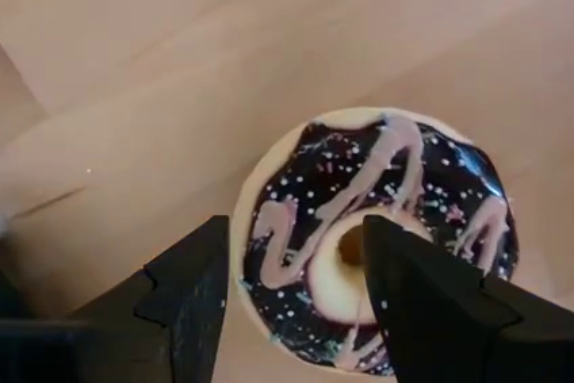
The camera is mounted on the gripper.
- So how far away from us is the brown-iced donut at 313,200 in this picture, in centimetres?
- Roughly 10.4 cm from the viewpoint.
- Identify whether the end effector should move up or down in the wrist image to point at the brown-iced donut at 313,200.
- That's a move up.
